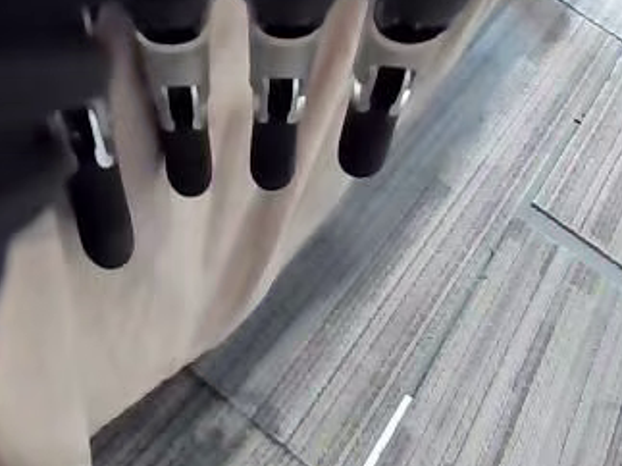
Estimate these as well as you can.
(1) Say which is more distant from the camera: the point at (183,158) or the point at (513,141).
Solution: The point at (513,141)
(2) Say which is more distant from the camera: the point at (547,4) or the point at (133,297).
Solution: The point at (547,4)
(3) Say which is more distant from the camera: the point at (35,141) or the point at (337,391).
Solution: The point at (337,391)
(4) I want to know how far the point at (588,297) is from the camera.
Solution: 74.8 centimetres
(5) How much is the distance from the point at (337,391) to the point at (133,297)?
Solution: 39.8 centimetres
